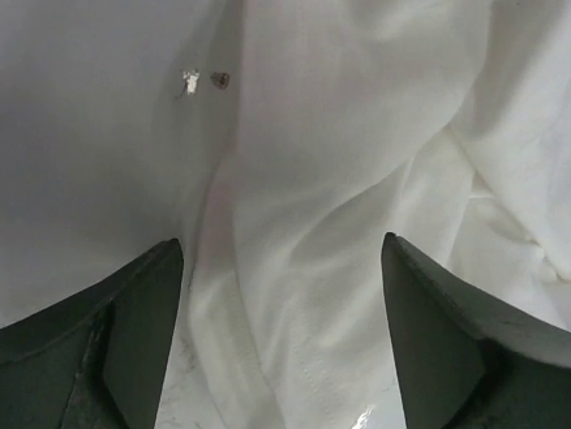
Query: Pixel (x=284, y=359): how much farther than pixel (x=21, y=356)?
Result: about 11 centimeters
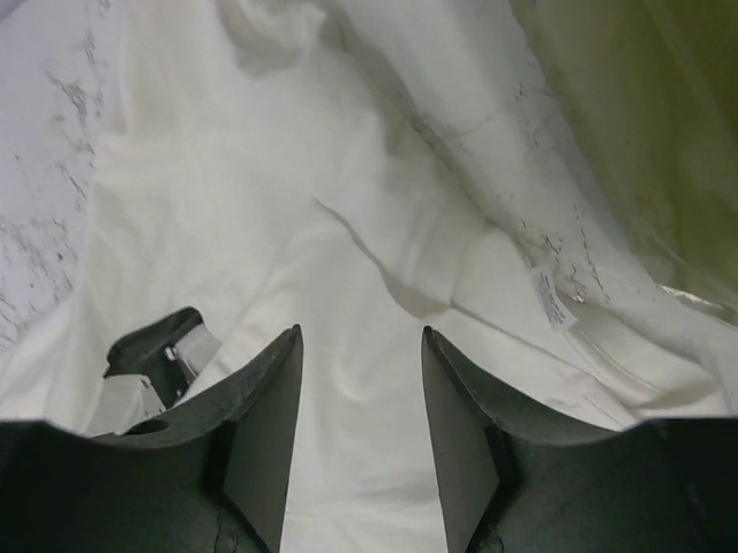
Query: Pixel (x=724, y=172): how much farther than pixel (x=663, y=508)?
Result: about 16 centimeters
